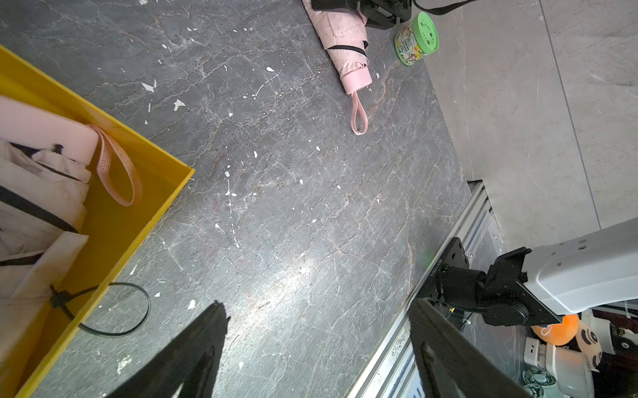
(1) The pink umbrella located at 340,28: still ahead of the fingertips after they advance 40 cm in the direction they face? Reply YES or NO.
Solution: NO.
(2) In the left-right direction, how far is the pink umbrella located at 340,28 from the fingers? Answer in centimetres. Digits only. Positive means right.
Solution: 2.9
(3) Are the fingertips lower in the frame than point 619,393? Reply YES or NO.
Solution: NO.
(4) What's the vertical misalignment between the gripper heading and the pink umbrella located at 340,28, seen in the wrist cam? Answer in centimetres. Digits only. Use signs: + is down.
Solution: -13.4
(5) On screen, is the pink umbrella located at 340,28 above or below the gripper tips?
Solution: Above.
